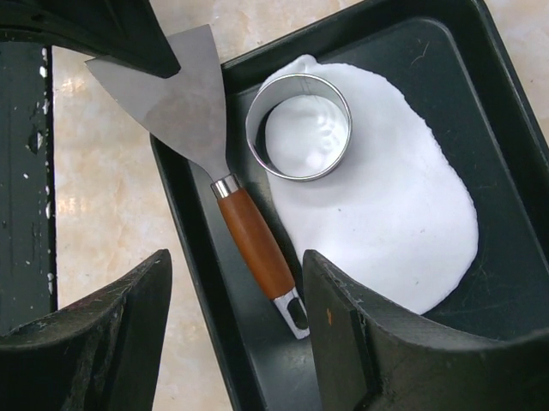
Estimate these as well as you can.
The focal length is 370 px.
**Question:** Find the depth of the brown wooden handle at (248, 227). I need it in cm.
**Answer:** 25.9

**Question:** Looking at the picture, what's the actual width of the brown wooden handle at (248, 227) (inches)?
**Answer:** 1.0

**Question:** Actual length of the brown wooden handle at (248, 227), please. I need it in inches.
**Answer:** 3.1

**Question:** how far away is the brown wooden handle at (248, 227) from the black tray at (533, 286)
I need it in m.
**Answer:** 0.190

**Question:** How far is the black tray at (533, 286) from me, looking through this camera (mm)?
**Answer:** 238

